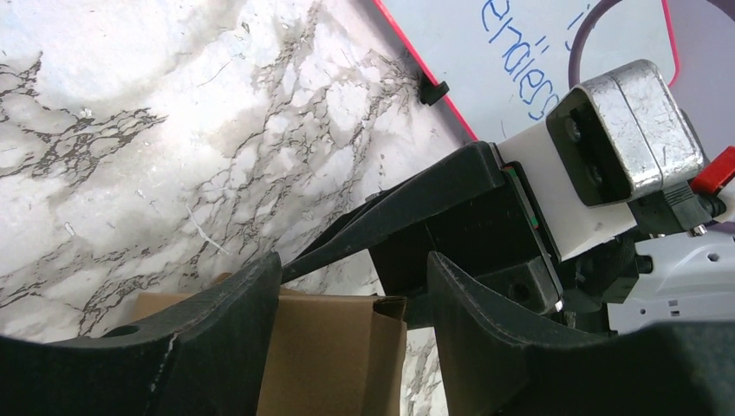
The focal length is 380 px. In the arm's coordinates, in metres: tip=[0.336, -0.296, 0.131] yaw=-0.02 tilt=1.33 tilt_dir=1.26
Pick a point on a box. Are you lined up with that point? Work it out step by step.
Box: at (338, 338)
Going straight down, the gripper lands at: (306, 268)
Gap right in the picture: about -0.007 m (measured in the arm's xy plane; from this camera angle, the point appears right of the landing spot)
Gap up in the picture: about -0.030 m
Picture right, in the arm's axes = (cos(yaw), sin(yaw)) = (cos(-0.02), sin(-0.02)) = (1.000, -0.020)
Picture up, in the arm's axes = (-sin(yaw), cos(yaw)) = (0.020, 1.000)
Move = gap right * picture right + gap up * picture up = -0.007 * (1.000, -0.020) + (-0.030) * (0.020, 1.000) = (-0.008, -0.030) m
Target = tip + move = (0.336, -0.296) + (-0.008, -0.030) = (0.328, -0.326) m
Length of the move = sqrt((-0.008)^2 + (-0.030)^2) = 0.031 m
Lined up (within 0.02 m)? 0.031 >= 0.02, so no
